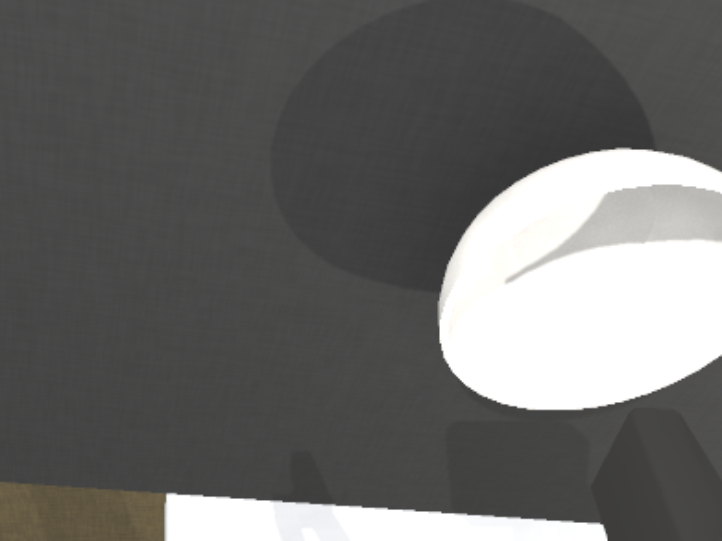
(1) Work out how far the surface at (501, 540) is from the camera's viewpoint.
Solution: 48.8 cm
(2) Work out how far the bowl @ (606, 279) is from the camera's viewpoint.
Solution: 31.7 cm
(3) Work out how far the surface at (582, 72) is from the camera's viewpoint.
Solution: 25.5 cm
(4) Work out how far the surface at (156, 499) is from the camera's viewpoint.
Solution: 161.9 cm
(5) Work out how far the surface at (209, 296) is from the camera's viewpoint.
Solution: 30.7 cm
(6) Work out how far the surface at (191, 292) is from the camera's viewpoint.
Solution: 30.5 cm
